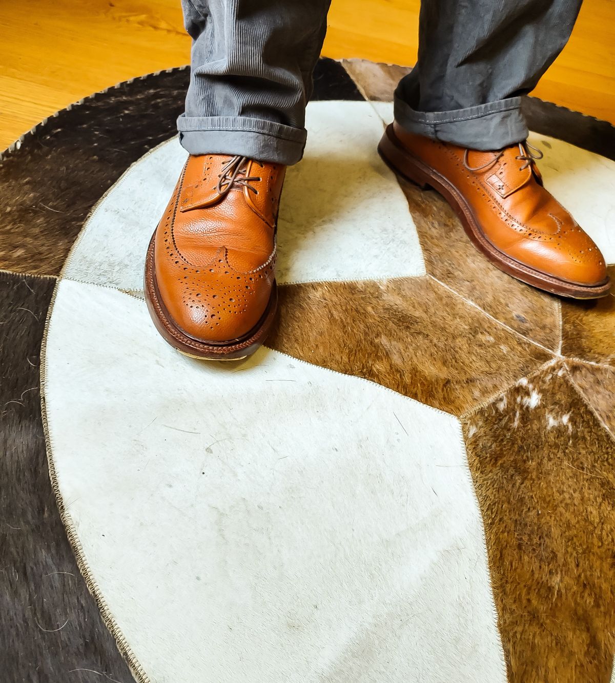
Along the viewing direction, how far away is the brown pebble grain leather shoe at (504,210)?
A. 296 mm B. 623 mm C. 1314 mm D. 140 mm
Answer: B
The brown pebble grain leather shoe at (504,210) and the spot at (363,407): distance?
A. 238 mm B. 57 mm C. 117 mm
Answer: A
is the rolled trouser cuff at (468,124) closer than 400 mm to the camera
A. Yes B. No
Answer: B
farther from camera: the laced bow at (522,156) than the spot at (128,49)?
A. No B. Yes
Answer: A
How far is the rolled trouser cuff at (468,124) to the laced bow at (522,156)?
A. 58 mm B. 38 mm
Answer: A
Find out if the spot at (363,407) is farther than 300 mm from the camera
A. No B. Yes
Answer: B
